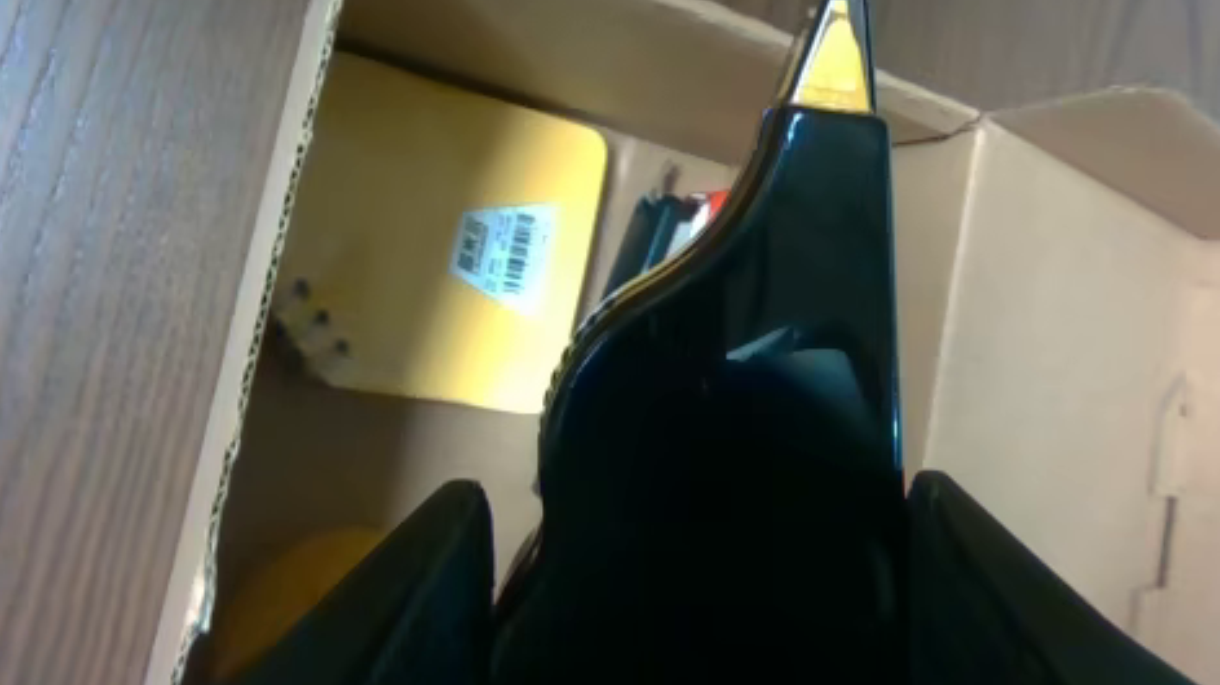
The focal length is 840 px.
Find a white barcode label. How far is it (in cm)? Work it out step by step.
Pixel: (502, 241)
Endpoints: (455, 242), (546, 260)
Size in the image = √((546 − 455)² + (260 − 242)²) = 93 px
Real size ≈ 2.4 cm
Depth = focal length × real size / size in the image = 840 × 2.4 / 93 = 21.7 cm
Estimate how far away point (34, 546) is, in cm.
18.4
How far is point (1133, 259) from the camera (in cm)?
22.9
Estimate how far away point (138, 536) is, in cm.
19.3
